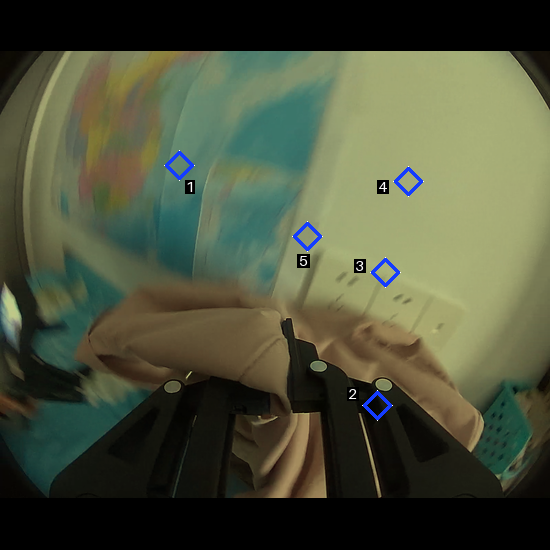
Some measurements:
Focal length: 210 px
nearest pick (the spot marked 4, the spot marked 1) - The spot marked 4.
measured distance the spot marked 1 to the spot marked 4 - 306 mm.
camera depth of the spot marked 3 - 242 mm.
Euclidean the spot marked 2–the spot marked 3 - 217 mm.
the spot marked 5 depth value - 253 mm.
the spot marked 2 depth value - 56 mm.
